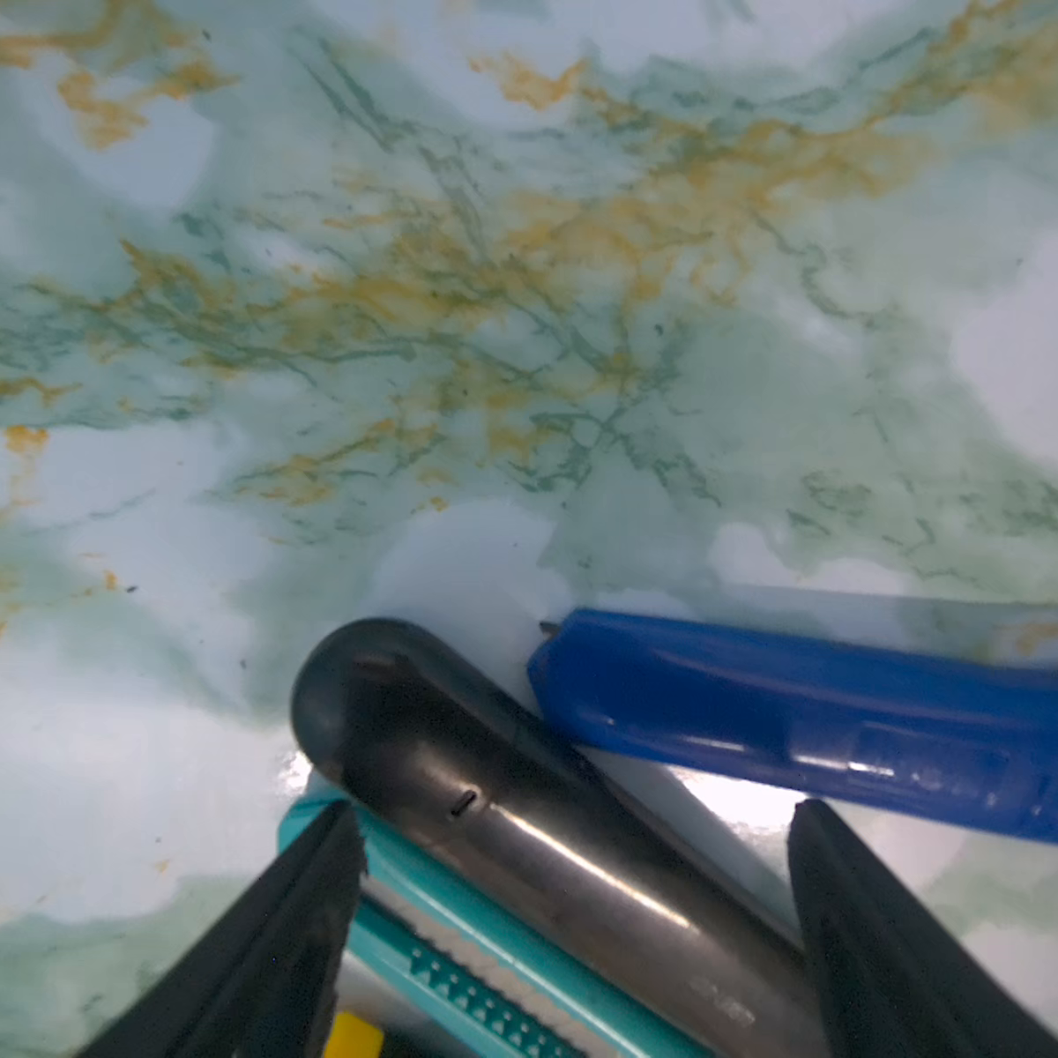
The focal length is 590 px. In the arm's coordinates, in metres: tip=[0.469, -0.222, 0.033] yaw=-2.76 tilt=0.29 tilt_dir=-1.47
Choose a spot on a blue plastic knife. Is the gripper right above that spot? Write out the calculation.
Blue plastic knife: pixel (927, 733)
Spot straight below the gripper: (562, 818)
Gap right in the picture ~ 0.063 m
Gap up in the picture ~ 0.011 m
Picture right, in the arm's axes = (cos(yaw), sin(yaw)) = (cos(-2.76), sin(-2.76)) = (-0.928, -0.372)
Picture up, in the arm's axes = (-sin(yaw), cos(yaw)) = (0.372, -0.928)
Move = gap right * picture right + gap up * picture up = 0.063 * (-0.928, -0.372) + 0.011 * (0.372, -0.928) = (-0.054, -0.034) m
New position = tip + move = (0.469, -0.222) + (-0.054, -0.034) = (0.415, -0.256) m
Distance to move = sqrt((-0.054)**2 + (-0.034)**2) = 0.064 m
Lined up (within 0.02 m)? 0.064 >= 0.02, so no
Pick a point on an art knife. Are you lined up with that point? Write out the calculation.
Art knife: pixel (515, 824)
Spot straight below the gripper: (562, 818)
Gap right in the picture ~ -0.008 m
Gap up in the picture ~ 0.000 m
Picture right, in the arm's axes = (cos(yaw), sin(yaw)) = (cos(-2.76), sin(-2.76)) = (-0.928, -0.372)
Picture up, in the arm's axes = (-sin(yaw), cos(yaw)) = (0.372, -0.928)
Move = gap right * picture right + gap up * picture up = -0.008 * (-0.928, -0.372) + 0.000 * (0.372, -0.928) = (0.007, 0.003) m
New position = tip + move = (0.469, -0.222) + (0.007, 0.003) = (0.476, -0.219) m
Distance to move = sqrt(0.007**2 + 0.003**2) = 0.008 m
Lined up (within 0.02 m)? 0.008 < 0.02, so yes
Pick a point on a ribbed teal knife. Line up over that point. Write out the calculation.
Ribbed teal knife: pixel (467, 972)
Spot straight below the gripper: (562, 818)
Gap right in the picture ~ -0.018 m
Gap up in the picture ~ -0.039 m
Picture right, in the arm's axes = (cos(yaw), sin(yaw)) = (cos(-2.76), sin(-2.76)) = (-0.928, -0.372)
Picture up, in the arm's axes = (-sin(yaw), cos(yaw)) = (0.372, -0.928)
Move = gap right * picture right + gap up * picture up = -0.018 * (-0.928, -0.372) + (-0.039) * (0.372, -0.928) = (0.002, 0.043) m
New position = tip + move = (0.469, -0.222) + (0.002, 0.043) = (0.471, -0.179) m
Distance to move = sqrt(0.002**2 + 0.043**2) = 0.043 m
Lined up to begin with (within 0.02 m)? 0.043 >= 0.02, so no
